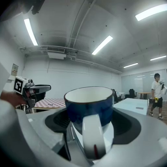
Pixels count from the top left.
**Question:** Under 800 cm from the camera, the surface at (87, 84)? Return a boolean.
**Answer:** True

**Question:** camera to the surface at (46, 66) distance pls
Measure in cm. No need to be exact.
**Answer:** About 266 cm.

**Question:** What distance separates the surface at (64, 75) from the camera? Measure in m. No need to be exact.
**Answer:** About 3.01 m.

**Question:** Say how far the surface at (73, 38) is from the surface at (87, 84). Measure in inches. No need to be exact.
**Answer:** About 115 in.

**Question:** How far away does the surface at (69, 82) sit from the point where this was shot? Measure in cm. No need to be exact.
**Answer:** About 309 cm.

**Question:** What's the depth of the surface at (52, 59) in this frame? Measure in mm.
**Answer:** About 2778 mm.

